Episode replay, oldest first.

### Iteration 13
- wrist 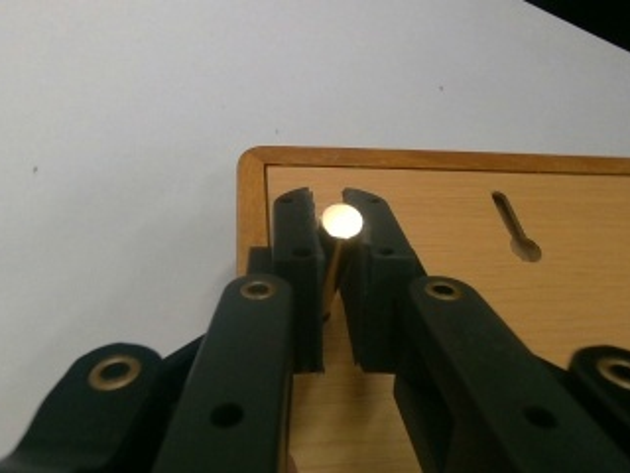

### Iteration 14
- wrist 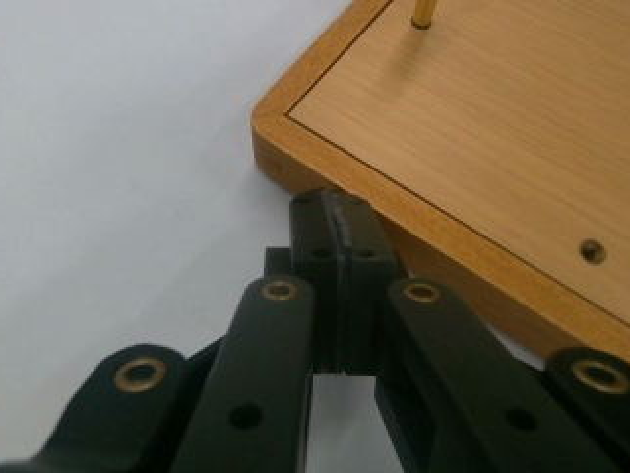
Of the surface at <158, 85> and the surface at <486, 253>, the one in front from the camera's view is the surface at <486, 253>.
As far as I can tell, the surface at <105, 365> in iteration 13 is 6.1 centimetres from the camera.
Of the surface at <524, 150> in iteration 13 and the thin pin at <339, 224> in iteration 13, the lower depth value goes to the thin pin at <339, 224> in iteration 13.
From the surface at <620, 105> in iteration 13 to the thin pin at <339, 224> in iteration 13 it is 27.8 centimetres.
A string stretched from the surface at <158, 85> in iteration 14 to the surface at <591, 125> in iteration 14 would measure 13.0 centimetres.
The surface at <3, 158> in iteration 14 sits 12.3 centimetres from the camera.
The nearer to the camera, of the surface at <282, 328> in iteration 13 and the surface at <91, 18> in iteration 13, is the surface at <282, 328> in iteration 13.
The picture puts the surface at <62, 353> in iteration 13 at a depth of 14.2 centimetres.
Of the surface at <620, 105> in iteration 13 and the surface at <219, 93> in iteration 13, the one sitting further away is the surface at <620, 105> in iteration 13.
